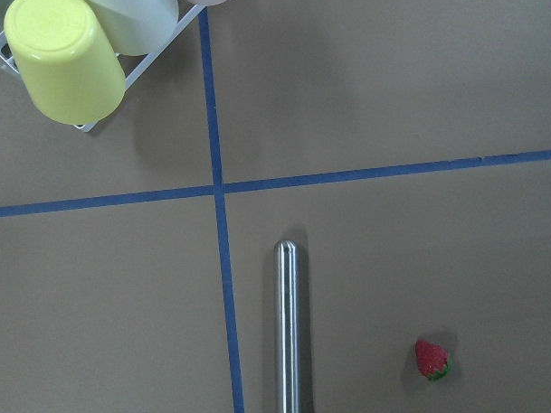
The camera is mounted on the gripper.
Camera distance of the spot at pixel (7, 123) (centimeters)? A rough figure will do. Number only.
43
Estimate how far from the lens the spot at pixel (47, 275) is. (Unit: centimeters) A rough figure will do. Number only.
42
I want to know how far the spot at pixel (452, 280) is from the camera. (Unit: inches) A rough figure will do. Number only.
16
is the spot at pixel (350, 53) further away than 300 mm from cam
Yes
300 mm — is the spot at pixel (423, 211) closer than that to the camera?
No
